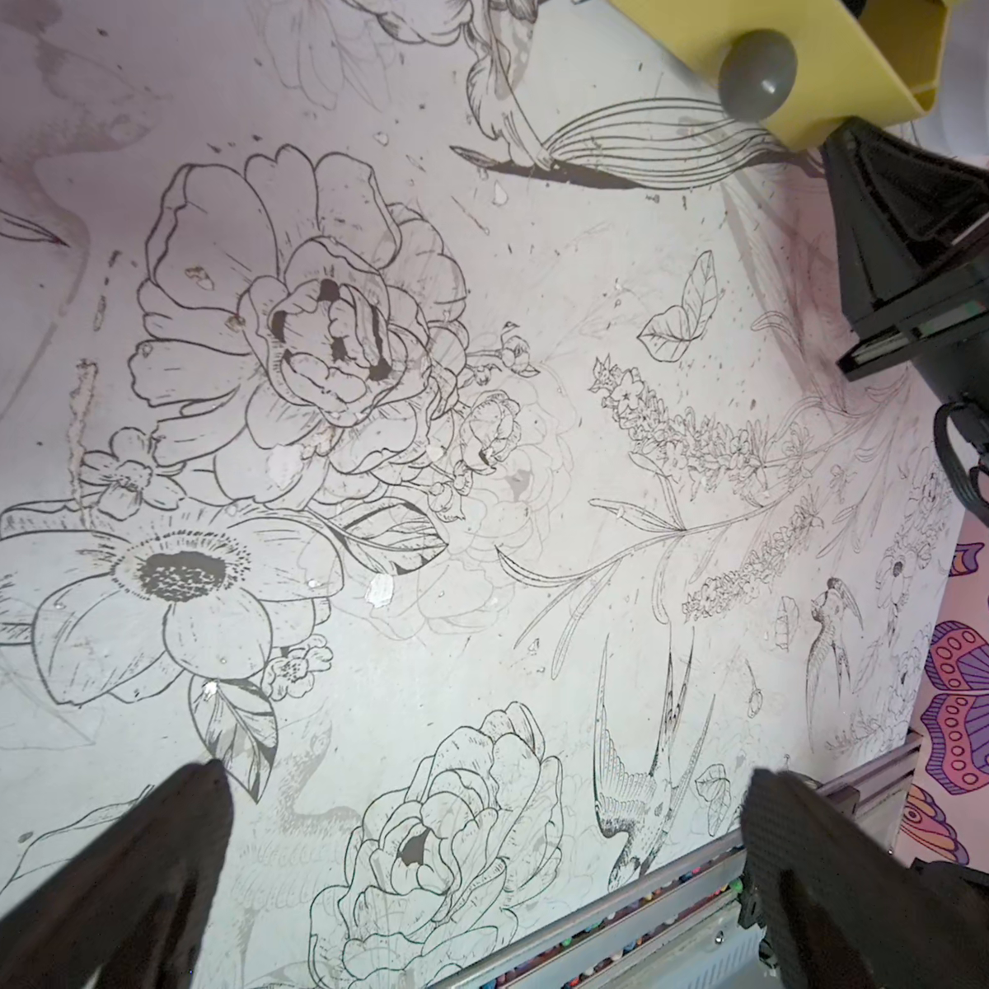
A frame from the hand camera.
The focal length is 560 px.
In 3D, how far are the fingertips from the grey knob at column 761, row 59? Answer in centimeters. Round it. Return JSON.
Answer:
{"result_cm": 26}
